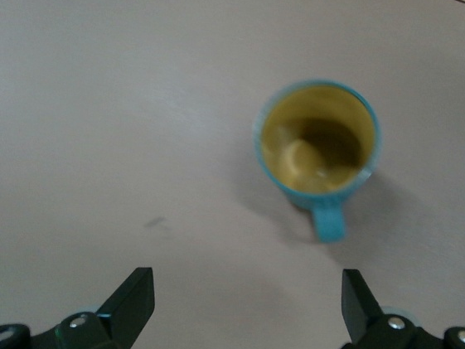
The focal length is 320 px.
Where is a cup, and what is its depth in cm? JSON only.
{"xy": [316, 133], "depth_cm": 29.8}
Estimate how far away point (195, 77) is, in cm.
35.6
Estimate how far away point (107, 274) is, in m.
0.31
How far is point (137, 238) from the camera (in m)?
0.31
